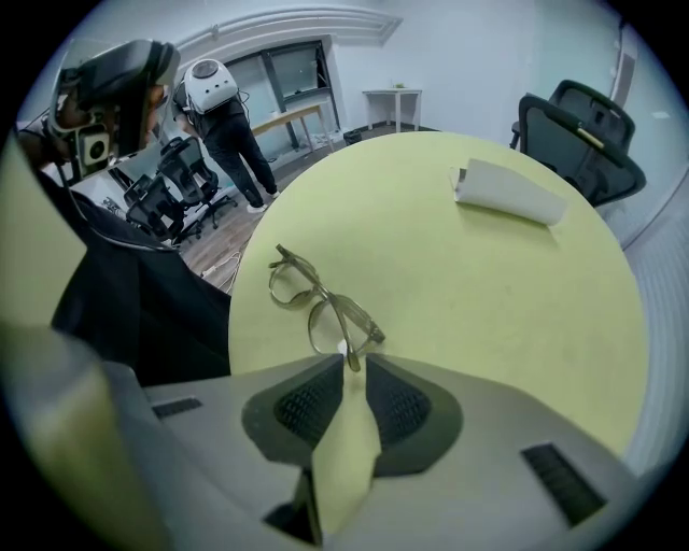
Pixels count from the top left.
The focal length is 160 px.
> Which sits further from the lens, the point at 283,137 or the point at 333,338?
point at 283,137
> What's the range from the camera to the point at 391,271, in mm? A rough figure will do. Just the number.
156
> Say which is more distant from the camera: the point at 352,383 or the point at 484,216.
point at 484,216
> What's nearer the camera in this picture, the point at 407,281 or the point at 429,215?
point at 407,281
> Find the distance between the point at 333,338 and the point at 283,137. In mm, please. A rough figure will do. Just the number.
3128
> Determine the distance from the point at 484,216 to the point at 407,281. In mm, please. A rough figure will do. Just the number.
148
